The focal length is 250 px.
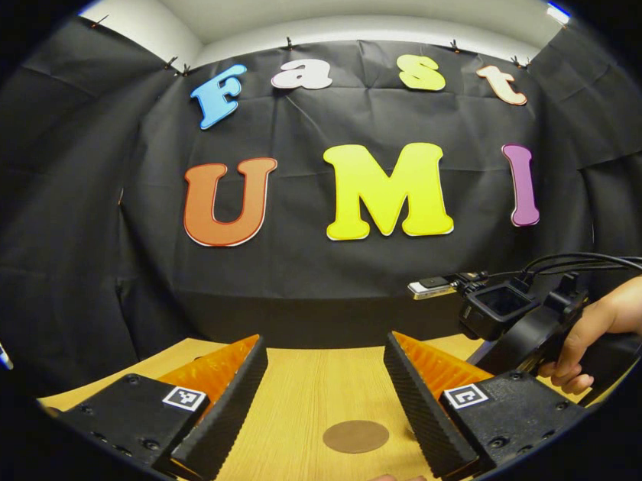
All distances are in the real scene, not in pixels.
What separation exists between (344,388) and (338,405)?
0.205 feet

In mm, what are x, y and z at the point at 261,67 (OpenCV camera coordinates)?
(-241, -765, 705)

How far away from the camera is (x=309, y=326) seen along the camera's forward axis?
0.595 metres

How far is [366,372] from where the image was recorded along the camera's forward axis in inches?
17.64

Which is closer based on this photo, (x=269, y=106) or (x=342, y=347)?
(x=342, y=347)

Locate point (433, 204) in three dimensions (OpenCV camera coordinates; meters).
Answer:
(0.307, -0.112, 0.609)

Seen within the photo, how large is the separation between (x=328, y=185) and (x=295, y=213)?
0.407 feet

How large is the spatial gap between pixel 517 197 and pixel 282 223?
0.711 m

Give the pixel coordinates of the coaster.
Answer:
[355,436]

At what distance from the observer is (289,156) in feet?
2.159

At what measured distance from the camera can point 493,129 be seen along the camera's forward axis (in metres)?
0.595

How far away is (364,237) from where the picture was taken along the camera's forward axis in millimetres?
624

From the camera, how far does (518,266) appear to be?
567 millimetres

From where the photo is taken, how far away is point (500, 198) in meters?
0.579

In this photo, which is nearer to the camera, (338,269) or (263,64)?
(338,269)

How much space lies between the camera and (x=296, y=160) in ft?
2.152

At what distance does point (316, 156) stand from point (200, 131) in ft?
1.369
